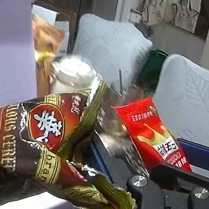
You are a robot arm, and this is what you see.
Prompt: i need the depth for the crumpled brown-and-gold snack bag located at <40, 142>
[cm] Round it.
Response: 8

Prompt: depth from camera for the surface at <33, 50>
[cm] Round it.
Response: 43

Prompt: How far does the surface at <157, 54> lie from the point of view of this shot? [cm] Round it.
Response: 226

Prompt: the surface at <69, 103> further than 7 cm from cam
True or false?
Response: True

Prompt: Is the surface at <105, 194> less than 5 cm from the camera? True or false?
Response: False

